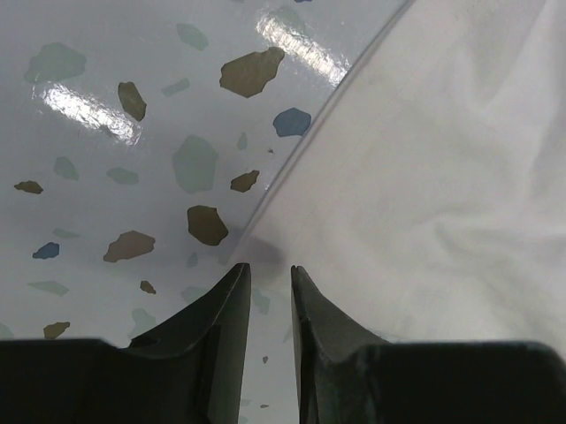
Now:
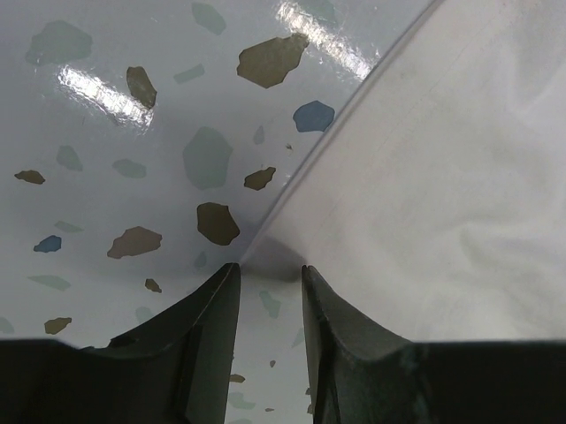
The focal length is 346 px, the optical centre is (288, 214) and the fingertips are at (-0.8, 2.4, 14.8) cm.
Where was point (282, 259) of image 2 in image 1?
[269, 257]
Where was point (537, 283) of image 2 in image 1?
[508, 269]
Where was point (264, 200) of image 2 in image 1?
[250, 202]
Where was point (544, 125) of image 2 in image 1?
[502, 123]
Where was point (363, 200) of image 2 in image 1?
[341, 198]
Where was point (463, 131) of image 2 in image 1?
[429, 130]
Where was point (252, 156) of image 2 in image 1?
[237, 161]
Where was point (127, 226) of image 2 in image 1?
[122, 231]
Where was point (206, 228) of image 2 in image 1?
[196, 230]
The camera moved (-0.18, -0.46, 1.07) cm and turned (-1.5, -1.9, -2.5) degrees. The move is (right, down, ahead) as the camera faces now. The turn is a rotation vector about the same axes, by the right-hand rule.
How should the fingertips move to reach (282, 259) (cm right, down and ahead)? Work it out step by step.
Same point in image 1: (269, 257)
Lens distortion: small
With the camera's turn undone = (269, 257) rotated by (1.5, 1.9, 2.5) degrees = (279, 247)
Disparity in y = 247 - 259 = -12 px
Pixels from centre = 247 - 214 = 33 px
Depth = (focal length * move down - pixels from centre * move ahead) / disparity = (346 * (-0.46) - 33 * 1.07) / (-12) = (-159.16 - 35.31) / (-12) = -194.47 / (-12) = 16.2 cm
Right of the camera = (x - centre x) * depth / focal length = (282 - 288) * 16.2 / 346 = -0.3 cm
Down from the camera = (y - centre y) * depth / focal length = (259 - 214) * 16.2 / 346 = 2.1 cm
From the fingertips = (right, down, depth) - fingertips = (-0.3, 2.1, 16.2) - (-0.8, 2.4, 14.8) = (0.5, -0.3, 1.4) cm
Between the fingers? maybe
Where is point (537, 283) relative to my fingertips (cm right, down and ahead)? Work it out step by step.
Same point in image 1: (508, 269)
Lens distortion: small
With the camera's turn undone = (508, 269) rotated by (1.5, 1.9, 2.5) degrees = (521, 271)
Disparity in x = 521 - 537 = -16 px
Pixels from centre = 521 - 288 = 233 px
Depth = (focal length * move right - pixels from centre * move ahead) / disparity = (346 * (-0.18) - 233 * 1.07) / (-16) = (-62.28 - 249.31) / (-16) = -311.59 / (-16) = 19.5 cm
Right of the camera = (x - centre x) * depth / focal length = (537 - 288) * 19.5 / 346 = 14.0 cm
Down from the camera = (y - centre y) * depth / focal length = (283 - 214) * 19.5 / 346 = 3.9 cm
From the fingertips = (right, down, depth) - fingertips = (14.0, 3.9, 19.5) - (-0.8, 2.4, 14.8) = (14.8, 1.5, 4.7) cm
Between the fingers? no
